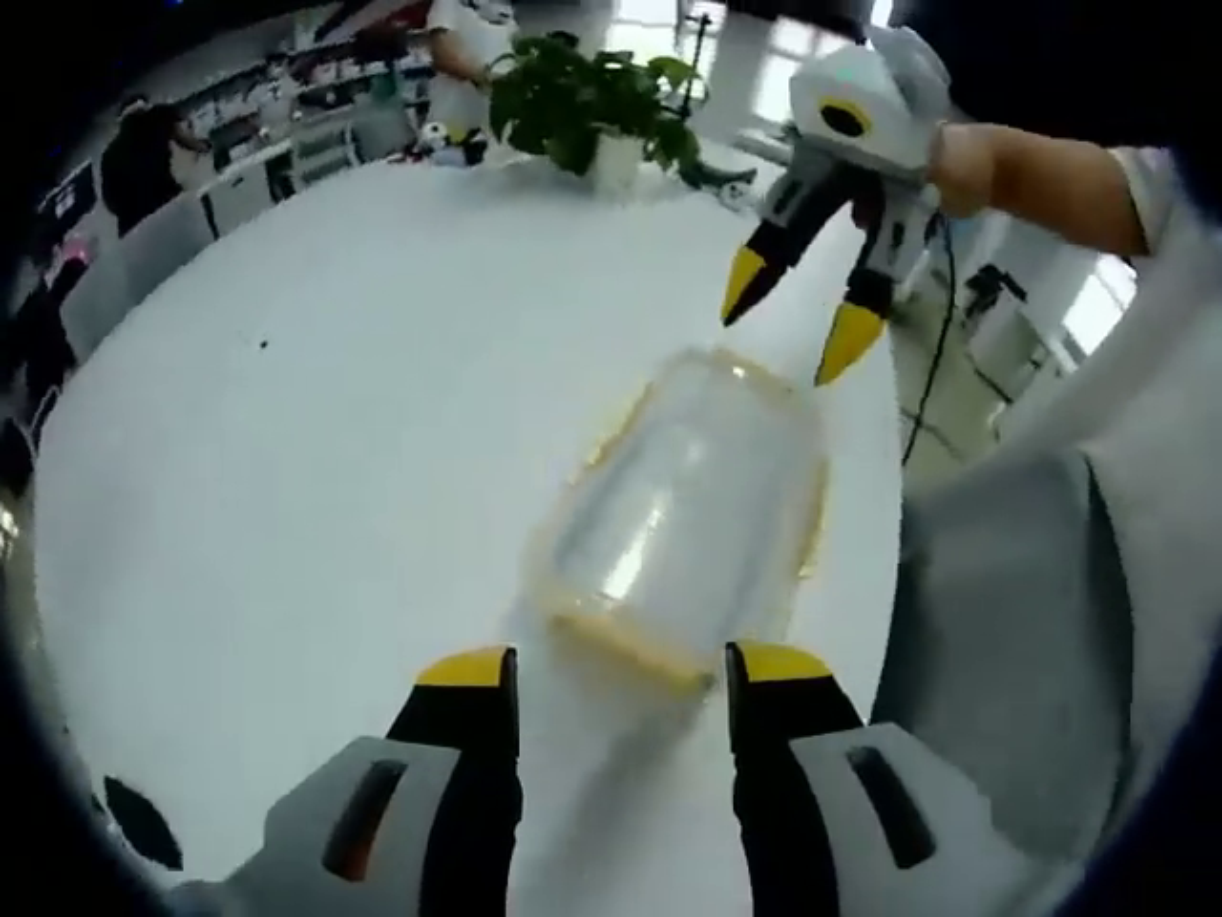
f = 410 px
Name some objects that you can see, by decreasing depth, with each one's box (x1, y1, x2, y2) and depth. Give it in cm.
panda figurine: [414, 122, 489, 166], 65.0 cm
clear plastic container: [527, 350, 825, 690], 24.6 cm

